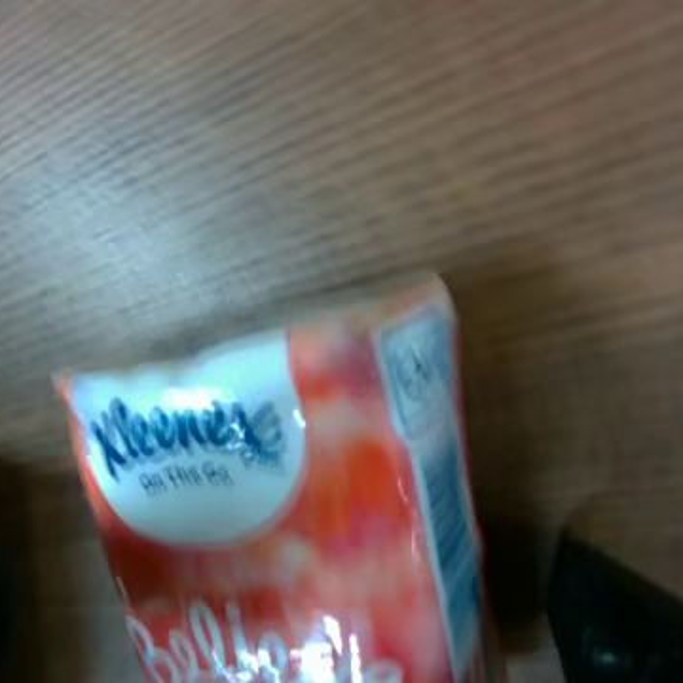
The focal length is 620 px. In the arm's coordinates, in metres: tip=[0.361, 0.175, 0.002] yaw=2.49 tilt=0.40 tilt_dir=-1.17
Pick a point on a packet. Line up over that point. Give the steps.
Packet: at (304, 581)
Where the gripper would land: (283, 565)
Gap right in the picture ≈ 0.008 m
Gap up in the picture ≈ 0.008 m (measured parallel to the ground, though from here the point appears below the landing spot)
Picture right, in the arm's axes = (cos(yaw), sin(yaw)) = (cos(2.49), sin(2.49)) = (-0.795, 0.606)
Picture up, in the arm's axes = (-sin(yaw), cos(yaw)) = (-0.606, -0.795)
Move = gap right · picture right + gap up · picture up = 0.008 · (-0.795, 0.606) + 0.008 · (-0.606, -0.795) = (-0.011, -0.002) m
Target = tip + move = (0.361, 0.175) + (-0.011, -0.002) = (0.350, 0.173) m
Distance to move = √((-0.011)² + (-0.002)²) = 0.011 m
Lined up already (within 0.02 m)? 0.011 < 0.02, so yes
